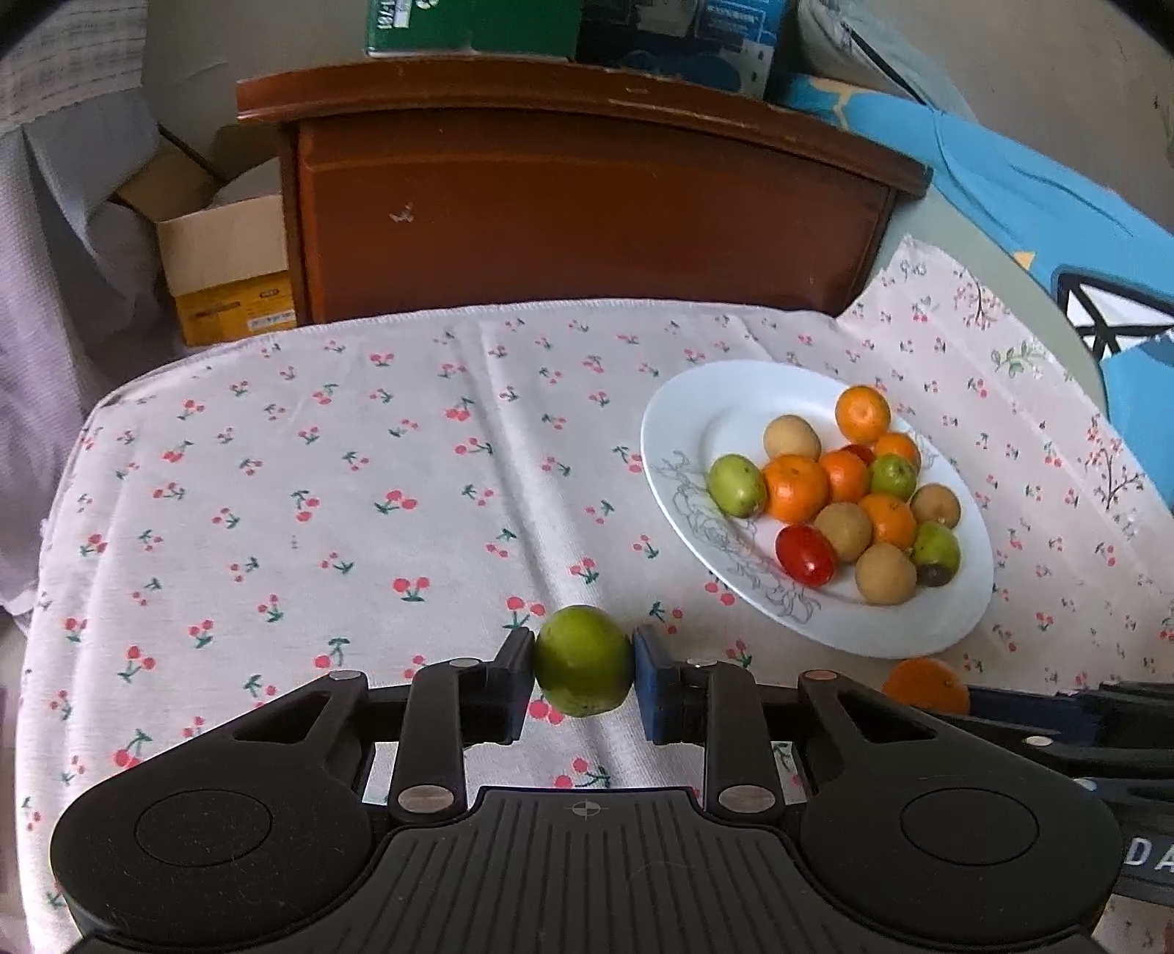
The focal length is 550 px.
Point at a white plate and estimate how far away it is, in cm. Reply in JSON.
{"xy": [715, 409], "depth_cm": 29.4}
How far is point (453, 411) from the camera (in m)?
0.271
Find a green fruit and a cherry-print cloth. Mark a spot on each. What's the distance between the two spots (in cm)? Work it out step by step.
Green fruit: pixel (585, 664), depth ≈ 14.1 cm
Cherry-print cloth: pixel (376, 494), depth ≈ 22.8 cm
Offset in the image plane ≈ 10.3 cm
Depth offset = 22.8 - 14.1 = 8.7 cm
Distance = √(offset in the image plane² + depth offset²) = √(10.3² + 8.7²) = 13.5 cm
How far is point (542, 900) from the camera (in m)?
0.042
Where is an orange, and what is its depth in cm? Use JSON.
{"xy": [797, 481], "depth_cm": 23.3}
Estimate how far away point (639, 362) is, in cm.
32.5
